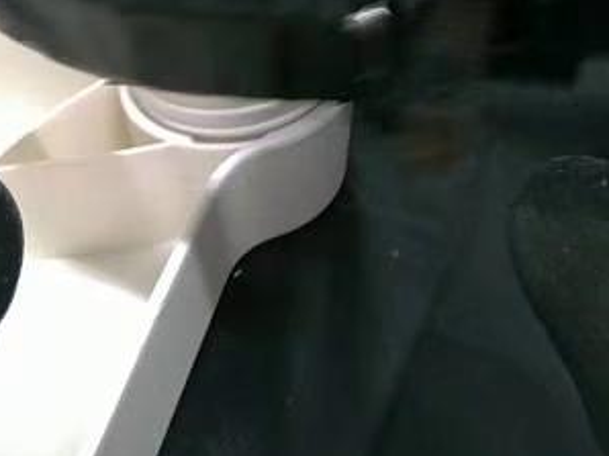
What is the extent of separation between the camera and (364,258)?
0.189 m

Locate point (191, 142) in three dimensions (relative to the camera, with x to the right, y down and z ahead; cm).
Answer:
(-2.2, -1.7, 16.3)

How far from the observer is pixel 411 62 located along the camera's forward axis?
0.407ft

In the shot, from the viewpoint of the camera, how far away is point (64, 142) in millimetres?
173

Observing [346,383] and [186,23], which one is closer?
[186,23]

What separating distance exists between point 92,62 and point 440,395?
3.63 inches

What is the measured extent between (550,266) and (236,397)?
8.9 centimetres

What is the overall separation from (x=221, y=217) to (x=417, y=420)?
0.176 feet

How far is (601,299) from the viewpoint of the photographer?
8.4cm

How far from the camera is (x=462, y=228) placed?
0.194 m

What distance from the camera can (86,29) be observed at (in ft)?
0.391

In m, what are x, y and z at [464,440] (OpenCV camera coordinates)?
(0.029, 0.039, 0.162)

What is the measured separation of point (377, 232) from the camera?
194 millimetres

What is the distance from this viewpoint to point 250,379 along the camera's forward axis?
170mm

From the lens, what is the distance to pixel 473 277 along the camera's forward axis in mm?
185

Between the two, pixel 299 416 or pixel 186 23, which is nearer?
pixel 186 23

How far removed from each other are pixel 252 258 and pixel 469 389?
0.054m

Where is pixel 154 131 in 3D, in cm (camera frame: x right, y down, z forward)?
(-3.1, -2.0, 16.8)

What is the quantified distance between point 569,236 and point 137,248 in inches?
4.25

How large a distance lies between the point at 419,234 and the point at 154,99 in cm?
6.9
